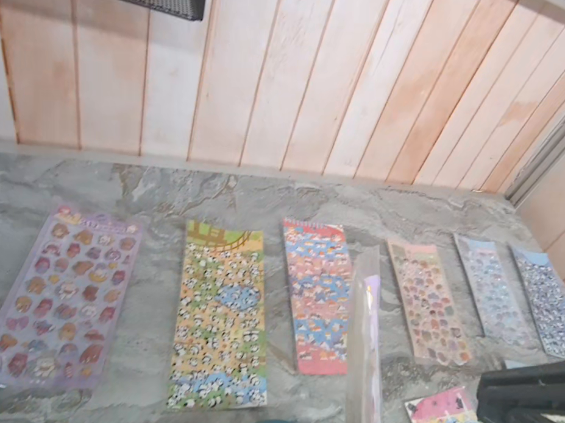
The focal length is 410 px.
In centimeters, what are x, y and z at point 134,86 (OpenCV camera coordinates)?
(-17.6, -14.5, 56.3)

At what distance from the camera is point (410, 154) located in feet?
2.393

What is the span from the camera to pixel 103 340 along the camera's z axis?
1.432 ft

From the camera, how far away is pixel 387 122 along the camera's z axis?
2.210 ft

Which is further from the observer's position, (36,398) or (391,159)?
(391,159)

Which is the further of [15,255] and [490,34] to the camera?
[490,34]

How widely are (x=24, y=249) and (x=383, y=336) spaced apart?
16.03 inches

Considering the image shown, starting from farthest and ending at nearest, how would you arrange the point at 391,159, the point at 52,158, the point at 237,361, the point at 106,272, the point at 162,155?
the point at 391,159, the point at 162,155, the point at 52,158, the point at 106,272, the point at 237,361

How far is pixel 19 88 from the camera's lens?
0.539 m

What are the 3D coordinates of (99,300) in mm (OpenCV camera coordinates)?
(-179, 87, 462)

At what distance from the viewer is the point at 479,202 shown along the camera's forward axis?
774mm

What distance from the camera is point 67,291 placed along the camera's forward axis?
1.514 feet

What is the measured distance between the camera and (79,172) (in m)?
0.566

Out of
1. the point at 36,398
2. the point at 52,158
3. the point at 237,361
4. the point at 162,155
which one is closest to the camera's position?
the point at 36,398

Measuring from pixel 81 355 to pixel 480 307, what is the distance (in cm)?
51.2

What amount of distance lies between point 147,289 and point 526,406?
1.336ft

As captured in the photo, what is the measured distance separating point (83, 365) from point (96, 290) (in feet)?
0.254

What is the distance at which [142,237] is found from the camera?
20.60 inches

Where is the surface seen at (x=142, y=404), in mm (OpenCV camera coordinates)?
(-123, 167, 406)

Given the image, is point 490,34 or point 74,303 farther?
point 490,34

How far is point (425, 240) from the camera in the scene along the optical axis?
65.4 cm

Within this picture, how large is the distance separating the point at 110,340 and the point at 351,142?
44.2 centimetres

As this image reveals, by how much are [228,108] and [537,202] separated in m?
0.664
